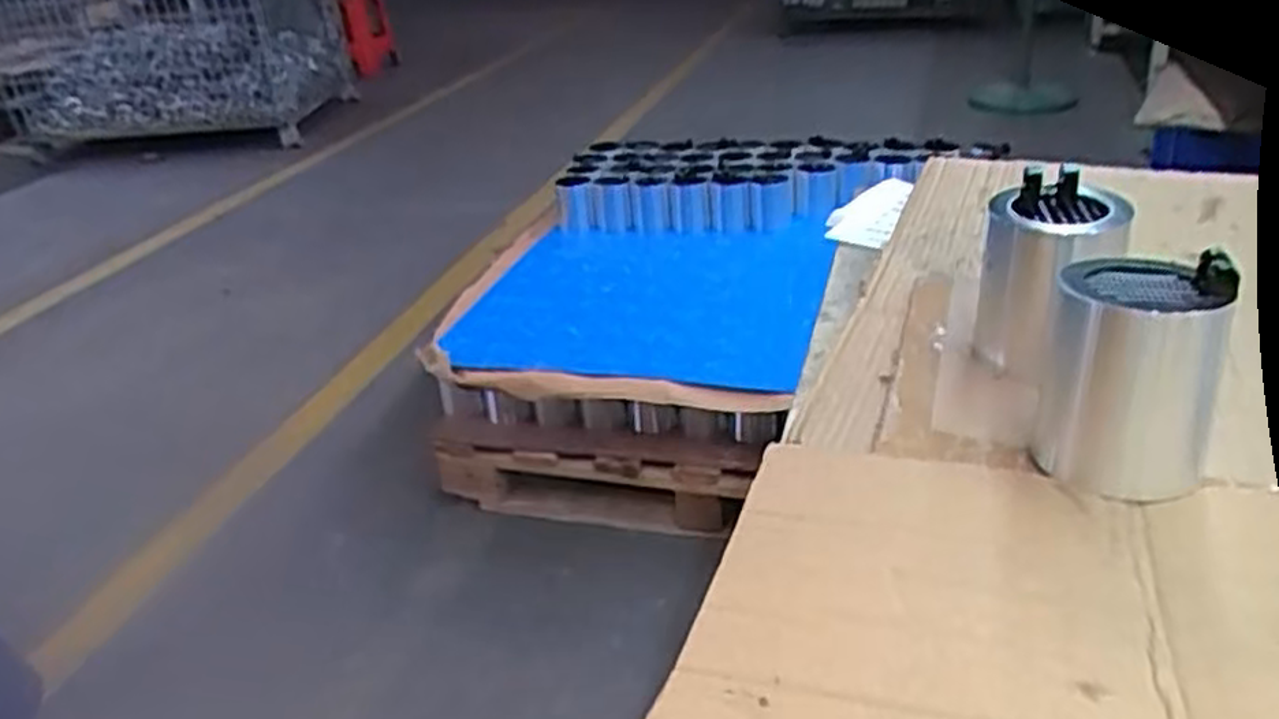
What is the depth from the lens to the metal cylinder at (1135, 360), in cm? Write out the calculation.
Edges: (1152, 258), (1112, 498)
Actual size parallel to the image plane ≈ 13.5 cm
Size in the image = √((1152 − 1112)² + (498 − 258)²) = 243 px
Focal length ≈ 970 px
Depth = focal length × actual size / size in the image = 970 × 13.5 / 243 = 53.9 cm
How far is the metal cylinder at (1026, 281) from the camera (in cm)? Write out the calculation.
Edges: (1097, 186), (978, 359)
Actual size parallel to the image plane ≈ 13.9 cm
Size in the image = √((1097 − 978)² + (359 − 186)²) = 210 px
Depth = focal length × actual size / size in the image = 970 × 13.9 / 210 = 64.2 cm
